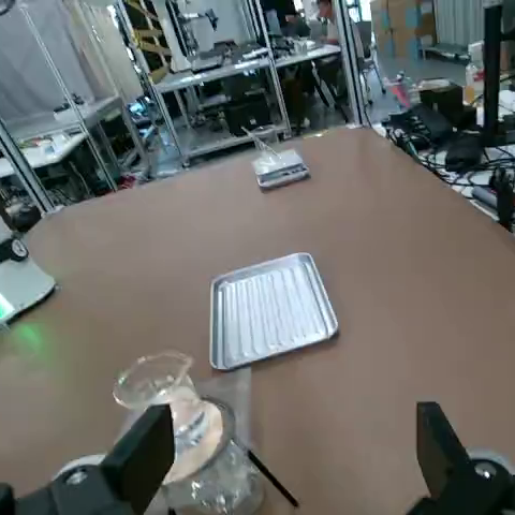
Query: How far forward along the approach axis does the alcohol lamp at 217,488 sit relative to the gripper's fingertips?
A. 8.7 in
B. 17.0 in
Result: A.
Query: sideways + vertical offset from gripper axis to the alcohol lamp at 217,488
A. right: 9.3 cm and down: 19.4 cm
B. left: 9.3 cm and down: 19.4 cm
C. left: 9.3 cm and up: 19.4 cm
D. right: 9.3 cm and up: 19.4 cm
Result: B.
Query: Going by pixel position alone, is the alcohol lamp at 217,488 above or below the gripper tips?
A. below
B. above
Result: A.
